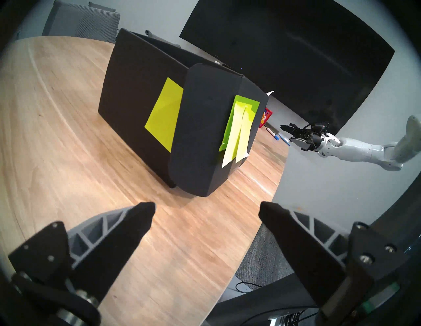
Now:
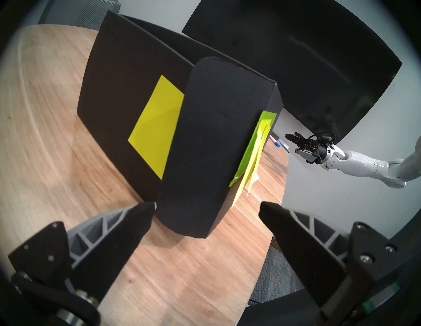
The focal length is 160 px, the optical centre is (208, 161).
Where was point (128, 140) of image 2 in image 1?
[145, 126]
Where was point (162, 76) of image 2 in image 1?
[168, 78]
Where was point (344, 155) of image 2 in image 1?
[339, 142]
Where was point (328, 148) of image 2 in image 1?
[322, 136]
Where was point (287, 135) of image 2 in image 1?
[282, 126]
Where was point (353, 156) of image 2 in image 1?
[347, 142]
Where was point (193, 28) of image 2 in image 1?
[191, 31]
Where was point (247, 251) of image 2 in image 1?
[243, 218]
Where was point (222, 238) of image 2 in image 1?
[221, 205]
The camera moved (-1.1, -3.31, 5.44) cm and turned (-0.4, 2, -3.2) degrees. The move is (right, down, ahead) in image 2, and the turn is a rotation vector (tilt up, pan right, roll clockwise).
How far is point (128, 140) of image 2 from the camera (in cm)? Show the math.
Match in image 1: (145, 126)
Lens distortion: small
With the camera's turn undone = (145, 126) rotated by (0.4, -2, 3.2) degrees = (140, 121)
Shift in y = 121 - 140 = -19 px
Pixels from centre = 121 - 161 = -40 px
Depth = (focal length × move down - pixels from centre × move ahead) / shift = (160 × (-3.31) - (-40) × 5.44) / (-19) = (-529.6 - (-217.6)) / (-19) = -312 / (-19) = 16.4 cm
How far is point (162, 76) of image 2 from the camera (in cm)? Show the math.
Match in image 1: (168, 78)
Lens distortion: small
With the camera's turn undone = (168, 78) rotated by (0.4, -2, 3.2) degrees = (167, 74)
Shift in x = 167 - 162 = 5 px, too small to triangulate
Depth ≈ 12.7 cm
